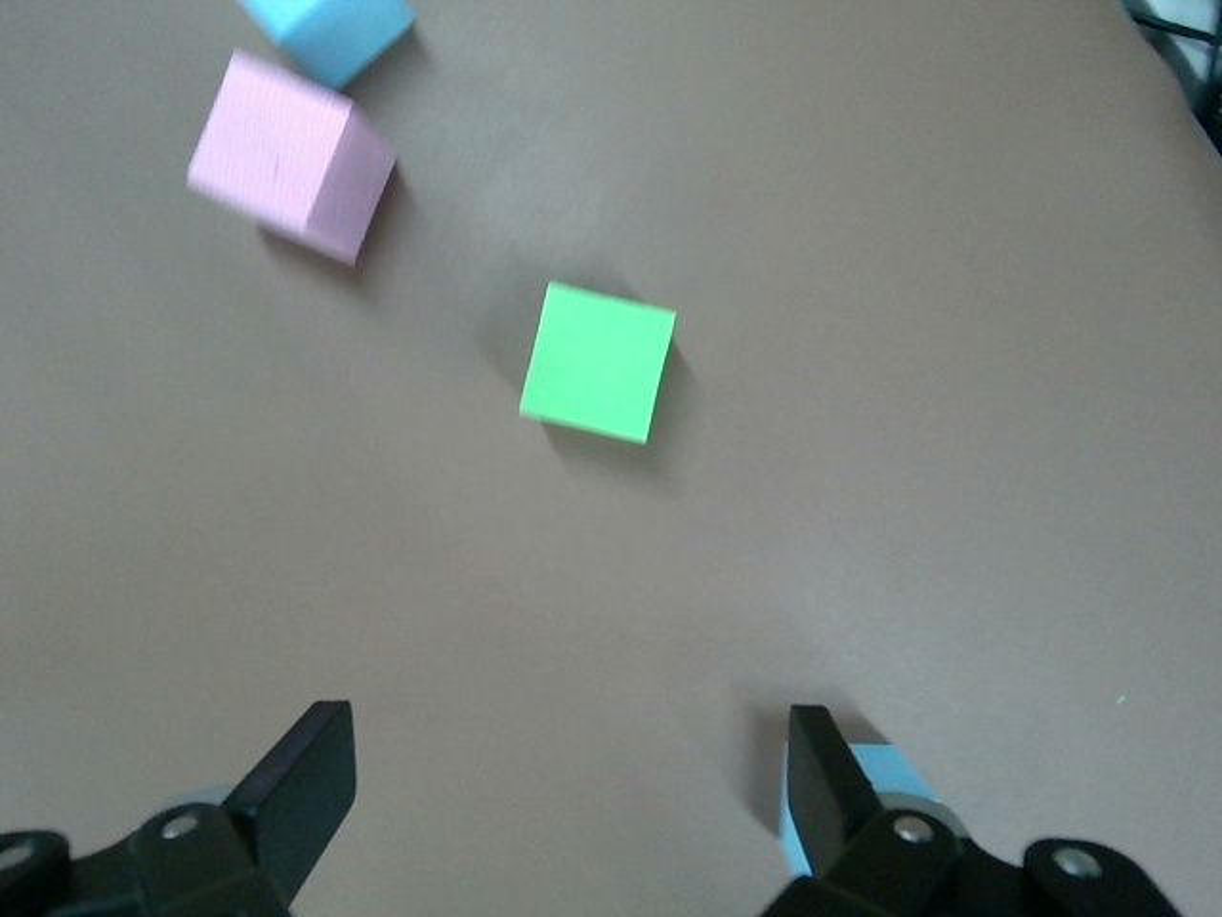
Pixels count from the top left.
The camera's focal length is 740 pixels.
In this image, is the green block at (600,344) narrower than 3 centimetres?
nope
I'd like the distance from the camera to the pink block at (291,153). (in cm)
33.6 centimetres
